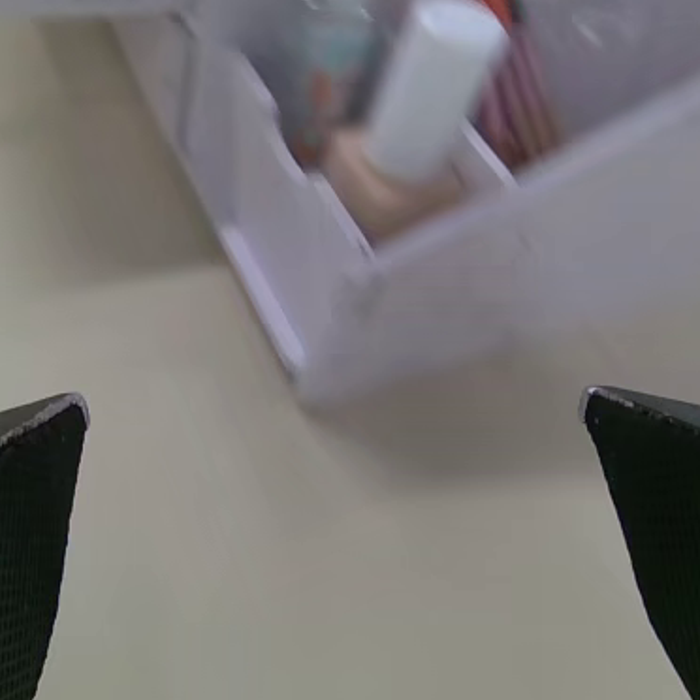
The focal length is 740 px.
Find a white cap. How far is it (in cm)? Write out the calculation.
Location: (452, 47)
Opposite edges: (401, 179), (470, 0)
Size in pixels = √((470 - 401)² + (179 - 0)²) = 192 px
Physical size ≈ 4.8 cm
Depth = focal length · physical size / size in pixels = 740 · 4.8 / 192 = 18.5 cm
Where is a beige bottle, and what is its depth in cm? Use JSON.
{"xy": [390, 170], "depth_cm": 20.8}
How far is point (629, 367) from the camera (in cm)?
29.5
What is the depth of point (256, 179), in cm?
25.2
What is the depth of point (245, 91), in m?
0.25
